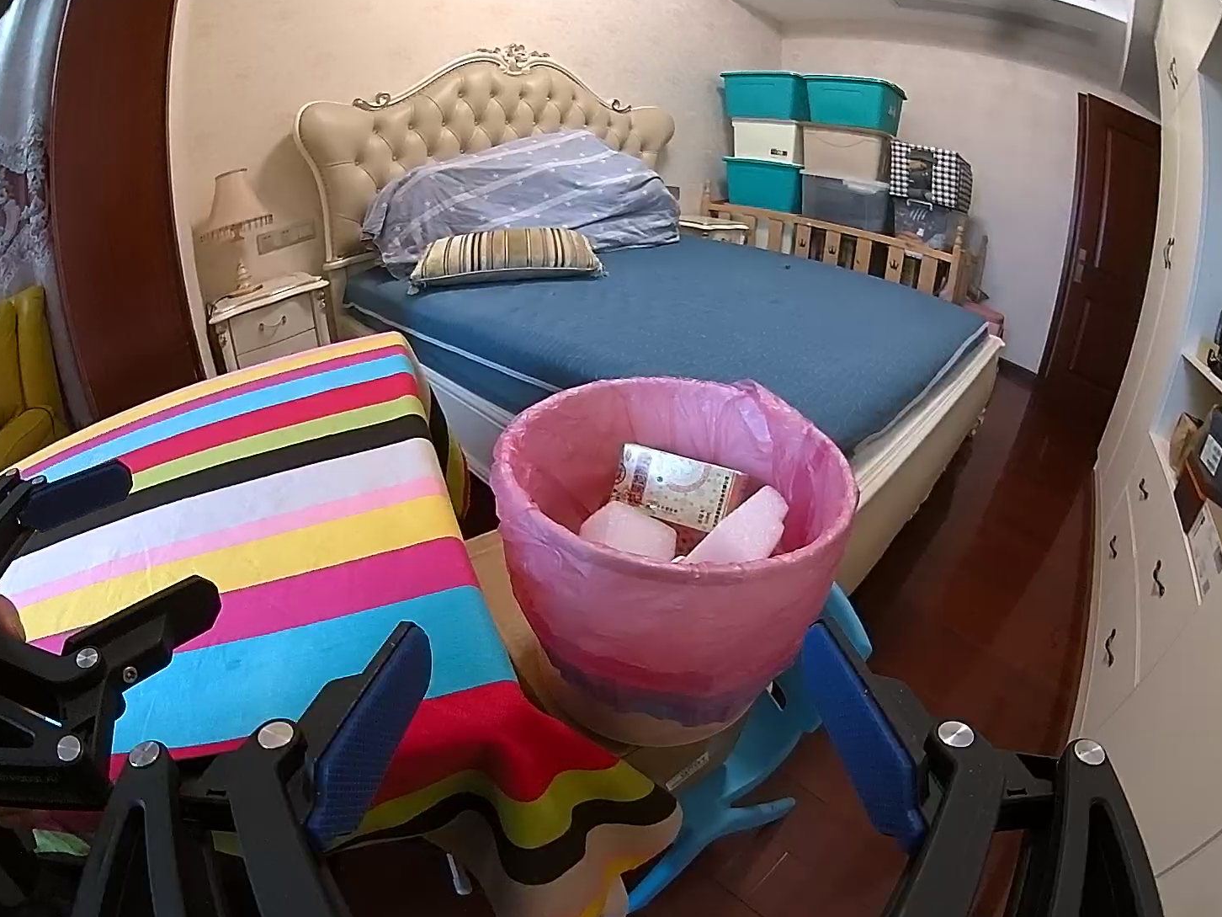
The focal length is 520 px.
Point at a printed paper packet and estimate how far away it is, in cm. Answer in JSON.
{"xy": [682, 486], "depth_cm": 38.4}
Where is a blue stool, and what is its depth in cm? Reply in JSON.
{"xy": [750, 770], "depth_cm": 55.7}
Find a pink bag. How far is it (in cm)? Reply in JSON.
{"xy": [674, 601], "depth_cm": 23.7}
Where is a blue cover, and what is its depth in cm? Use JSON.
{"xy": [699, 313], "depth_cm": 109.0}
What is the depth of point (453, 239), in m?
1.341
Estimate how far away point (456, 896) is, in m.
0.598
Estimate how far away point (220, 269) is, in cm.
138.4
